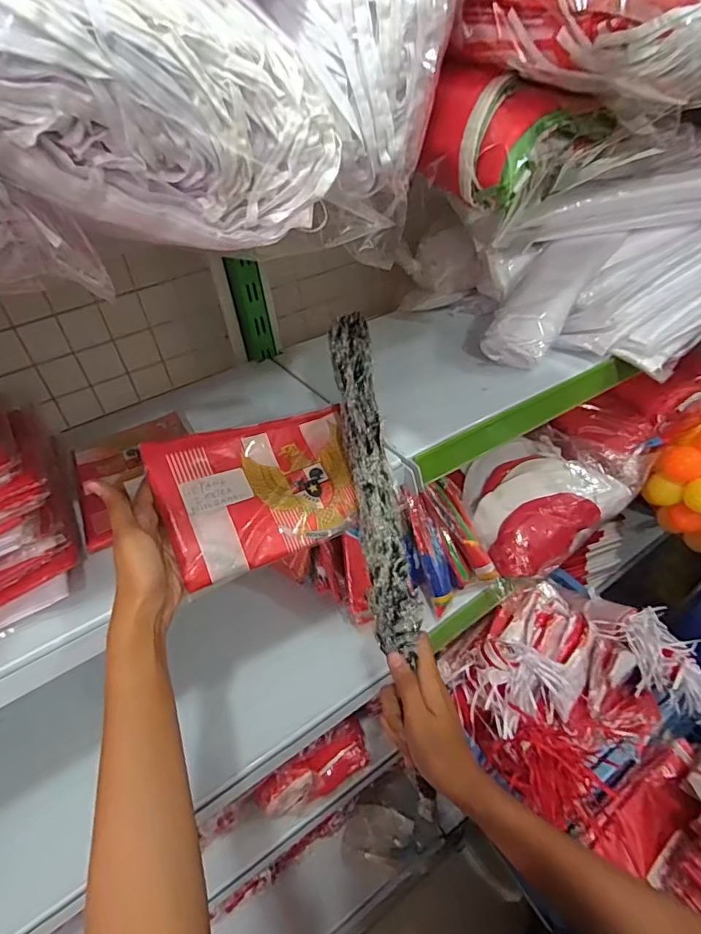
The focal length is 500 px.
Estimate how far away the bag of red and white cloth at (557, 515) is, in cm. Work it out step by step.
Edge pixels: (500, 576), (613, 477)
Real size ≈ 25.0 cm
Size in the image = √((613 − 500)² + (576 − 477)²) = 150 px
Depth = focal length × real size / size in the image = 500 × 25.0 / 150 = 83.3 cm
